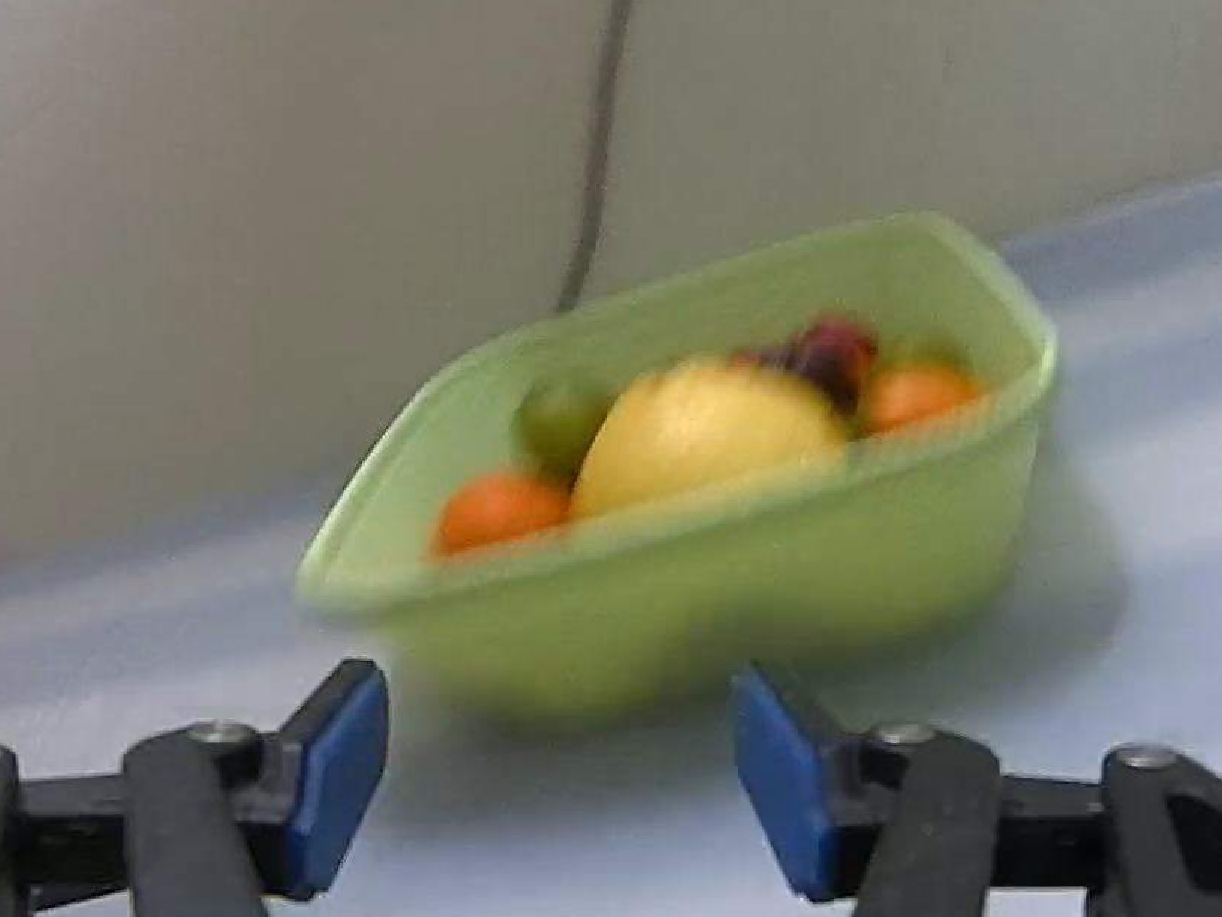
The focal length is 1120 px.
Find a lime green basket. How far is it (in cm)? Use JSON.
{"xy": [595, 619], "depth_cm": 21.9}
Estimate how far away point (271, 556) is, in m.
0.43
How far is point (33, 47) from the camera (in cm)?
46.0
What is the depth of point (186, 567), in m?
0.46
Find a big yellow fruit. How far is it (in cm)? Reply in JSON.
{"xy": [712, 423], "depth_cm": 22.8}
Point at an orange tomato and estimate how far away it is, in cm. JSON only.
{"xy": [902, 396], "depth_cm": 22.9}
